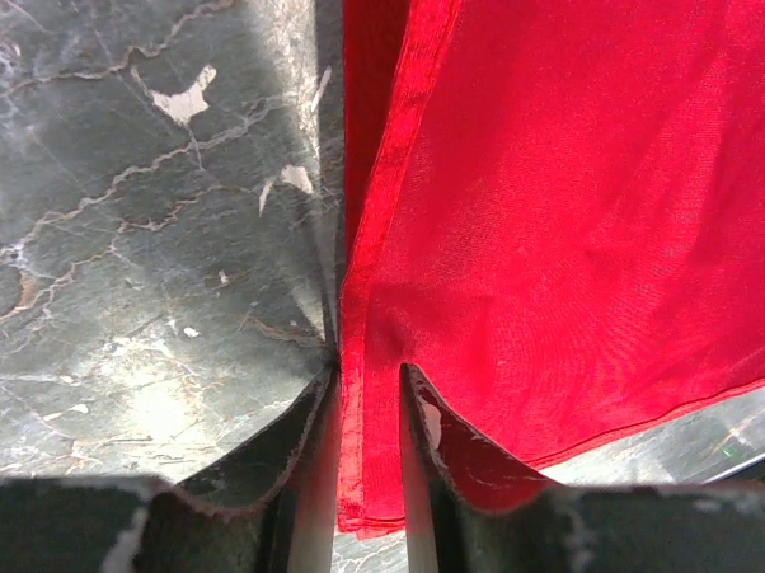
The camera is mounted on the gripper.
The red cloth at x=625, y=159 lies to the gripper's right.
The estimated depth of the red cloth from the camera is 0.135 m.
